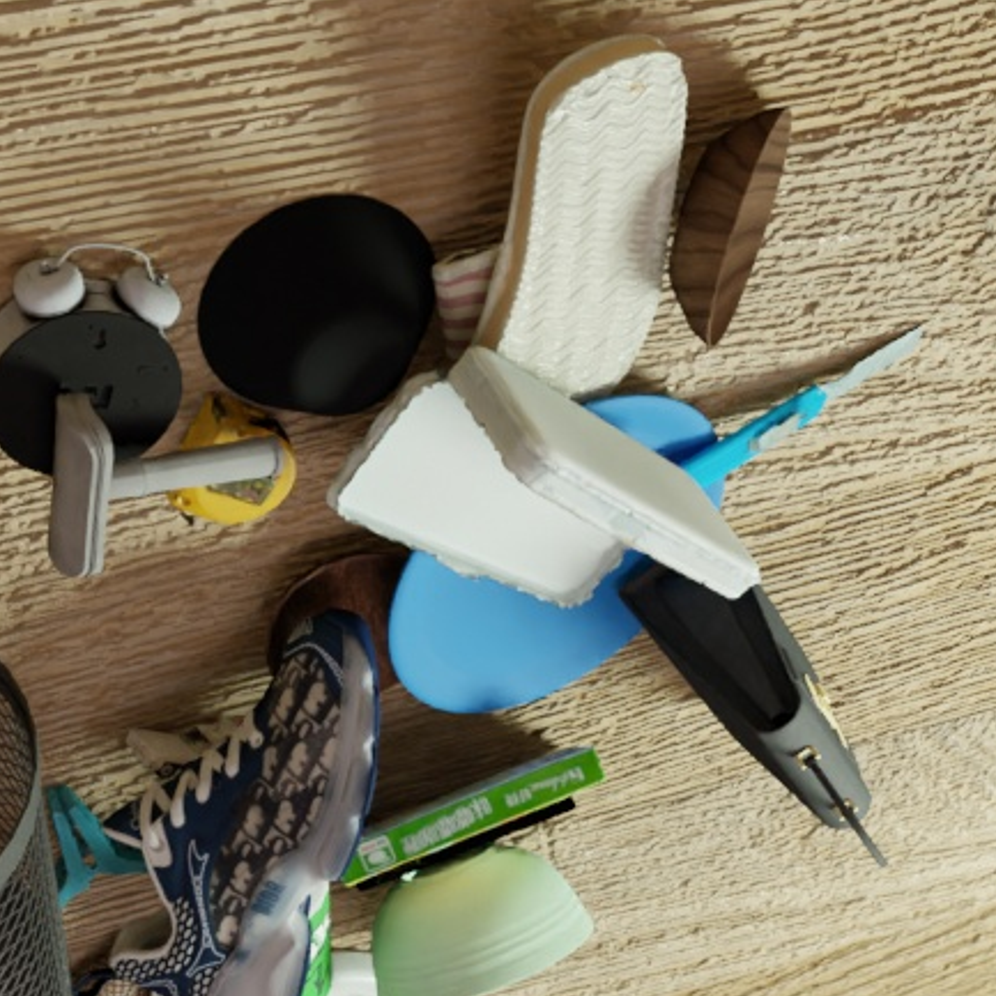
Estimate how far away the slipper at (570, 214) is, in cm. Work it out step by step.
Edges: (647, 36), (567, 394)
Physical size across the view ≈ 17.9 cm
Size in the image = √((647 − 567)² + (394 − 36)²) = 367 px
Focal length ≈ 2110 px
Depth = focal length × physical size ÷ size in the image = 2110 × 17.9 ÷ 367 = 102.9 cm
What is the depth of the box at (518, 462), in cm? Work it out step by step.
Edges: (380, 415), (742, 596)
Physical size across the view ≈ 20.5 cm
Size in the image = √((742 − 380)² + (596 − 415)²) = 405 px
Depth = focal length × physical size ÷ size in the image = 2110 × 20.5 ÷ 405 = 106.8 cm
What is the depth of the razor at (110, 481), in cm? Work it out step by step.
Edges: (54, 460), (290, 460)
Physical size across the view ≈ 11.4 cm
Size in the image = 290 − 54 = 236 px
Depth = focal length × physical size ÷ size in the image = 2110 × 11.4 ÷ 236 = 101.9 cm
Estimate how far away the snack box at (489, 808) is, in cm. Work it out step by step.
Edges: (343, 871), (604, 770)
Physical size across the view ≈ 17.2 cm
Size in the image = √((604 − 343)² + (871 − 770)²) = 280 px
Depth = focal length × physical size ÷ size in the image = 2110 × 17.2 ÷ 280 = 129.6 cm
